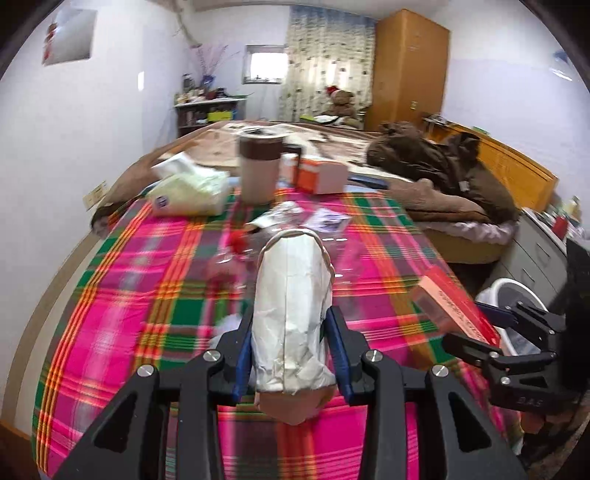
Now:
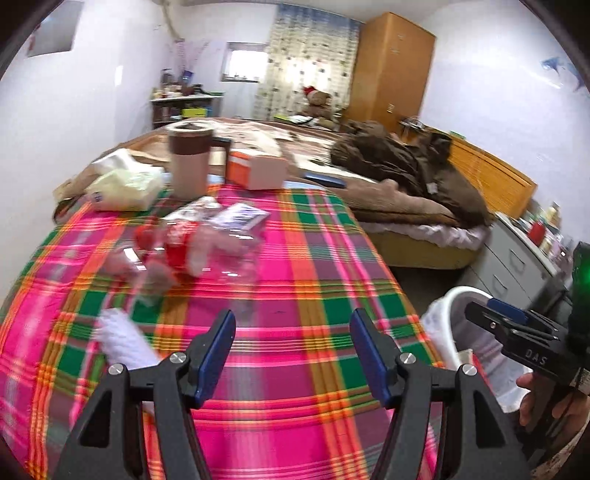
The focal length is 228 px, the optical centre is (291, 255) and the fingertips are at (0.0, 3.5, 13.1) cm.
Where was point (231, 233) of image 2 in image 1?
[329, 237]
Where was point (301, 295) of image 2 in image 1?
[390, 290]
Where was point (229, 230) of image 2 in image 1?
[327, 234]
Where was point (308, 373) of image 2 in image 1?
[410, 353]
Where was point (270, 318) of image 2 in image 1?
[371, 310]
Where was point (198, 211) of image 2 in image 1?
[285, 215]
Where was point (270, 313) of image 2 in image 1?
[370, 307]
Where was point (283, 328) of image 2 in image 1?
[383, 318]
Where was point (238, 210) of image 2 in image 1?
[322, 215]
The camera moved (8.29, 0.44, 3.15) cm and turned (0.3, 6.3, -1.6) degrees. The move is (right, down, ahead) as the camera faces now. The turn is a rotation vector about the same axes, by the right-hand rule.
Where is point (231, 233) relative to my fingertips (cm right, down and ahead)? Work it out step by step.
Same point in image 1: (329, 237)
Lens distortion: small
Without the rotation = (329, 237) rotated by (-0.3, -6.3, 1.6) degrees = (304, 239)
Parallax in x = 304 − 231 = 73 px
Pixels from centre = 304 − 291 = 13 px
Depth = (focal length × move right − pixels from centre × move ahead) ÷ parallax = (228 × 8.29 − 13 × 3.15) ÷ 73 = (1890.12 − 40.95) ÷ 73 = 1849.17 ÷ 73 = 25.3 cm
Right of the camera ≈ -6.8 cm
Down from the camera ≈ -2.5 cm
From the fingertips = (right, down, depth) − fingertips = (-6.8, -2.5, 25.3) − (0.0, 3.5, 13.1) = (-6.8, -6.0, 12.2) cm
Between the fingers? no
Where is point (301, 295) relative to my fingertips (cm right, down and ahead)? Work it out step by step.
Same point in image 1: (390, 290)
Lens distortion: too large to triangulate
Depth ≈ 24.6 cm
Right of the camera = (x − centre x) × depth ÷ focal length = (301 − 291) × 24.6 ÷ 228 = 1.1 cm
Down from the camera = (y − centre y) × depth ÷ focal length = (295 − 255) × 24.6 ÷ 228 = 4.3 cm
From the fingertips = (right, down, depth) − fingertips = (1.1, 4.3, 24.6) − (0.0, 3.5, 13.1) = (1.1, 0.8, 11.5) cm
Between the fingers? no
